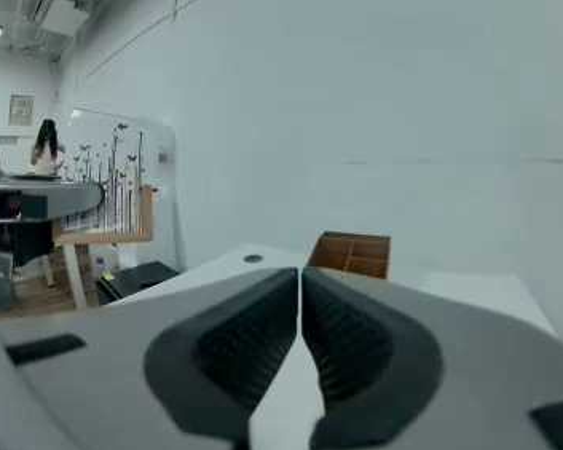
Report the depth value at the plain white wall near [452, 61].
approx. 58.0 cm

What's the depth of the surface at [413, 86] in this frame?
approx. 67.6 cm

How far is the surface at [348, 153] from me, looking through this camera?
approx. 87.3 cm

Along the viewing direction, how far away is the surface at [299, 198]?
approx. 103.6 cm

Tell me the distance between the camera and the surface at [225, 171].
approx. 122.2 cm

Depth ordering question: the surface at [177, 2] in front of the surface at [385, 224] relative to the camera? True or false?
false

